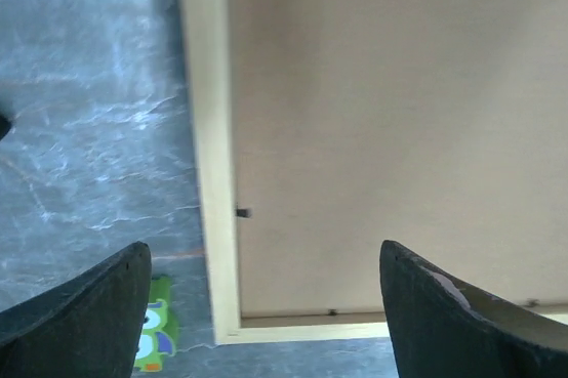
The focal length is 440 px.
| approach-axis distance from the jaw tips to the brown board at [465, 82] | 8.5cm. |
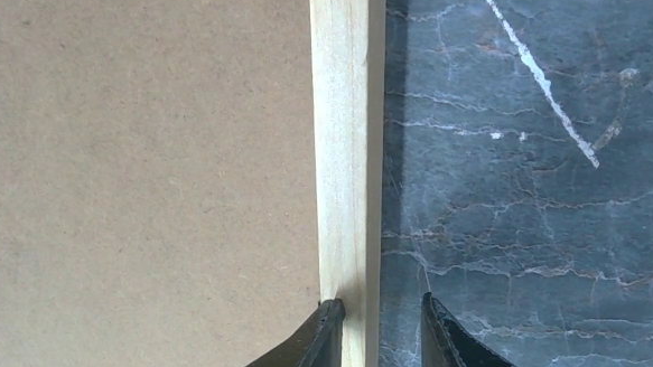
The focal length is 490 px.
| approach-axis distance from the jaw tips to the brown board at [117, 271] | 3.1cm. |
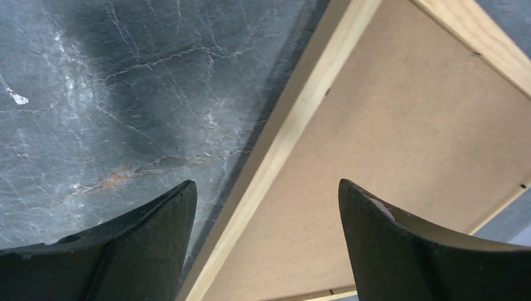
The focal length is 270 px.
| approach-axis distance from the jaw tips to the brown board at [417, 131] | 6.4cm. |
